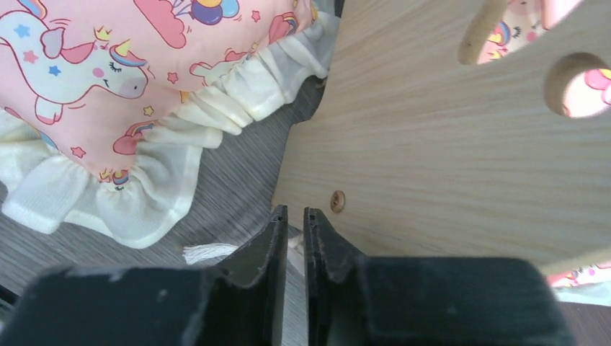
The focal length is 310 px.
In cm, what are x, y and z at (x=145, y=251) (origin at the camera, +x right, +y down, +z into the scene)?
(-11.1, 5.5, 21.6)

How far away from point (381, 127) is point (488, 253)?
0.077 m

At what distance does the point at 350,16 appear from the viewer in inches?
8.11

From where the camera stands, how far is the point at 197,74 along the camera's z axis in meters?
0.179

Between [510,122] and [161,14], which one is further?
[161,14]

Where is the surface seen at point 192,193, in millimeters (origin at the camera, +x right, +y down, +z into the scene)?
(-74, 13, 203)

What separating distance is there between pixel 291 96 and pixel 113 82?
12.2cm

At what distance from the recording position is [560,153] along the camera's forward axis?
0.260ft

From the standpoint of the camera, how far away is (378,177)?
14.2 cm

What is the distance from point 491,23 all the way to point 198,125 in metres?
0.167

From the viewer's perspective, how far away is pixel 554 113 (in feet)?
0.272

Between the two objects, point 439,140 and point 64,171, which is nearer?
point 439,140

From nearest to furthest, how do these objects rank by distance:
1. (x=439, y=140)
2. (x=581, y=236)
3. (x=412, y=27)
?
(x=581, y=236), (x=439, y=140), (x=412, y=27)

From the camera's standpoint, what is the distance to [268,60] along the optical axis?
21.9 cm

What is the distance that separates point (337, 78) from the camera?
20.1 centimetres

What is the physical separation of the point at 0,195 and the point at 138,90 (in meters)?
0.112

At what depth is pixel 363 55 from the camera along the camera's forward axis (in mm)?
180

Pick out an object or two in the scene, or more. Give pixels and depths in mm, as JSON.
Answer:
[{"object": "frilled pink pillow", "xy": [94, 86], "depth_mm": 144}, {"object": "pet bed", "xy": [432, 144], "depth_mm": 119}, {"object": "grey table", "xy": [238, 194], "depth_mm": 241}]
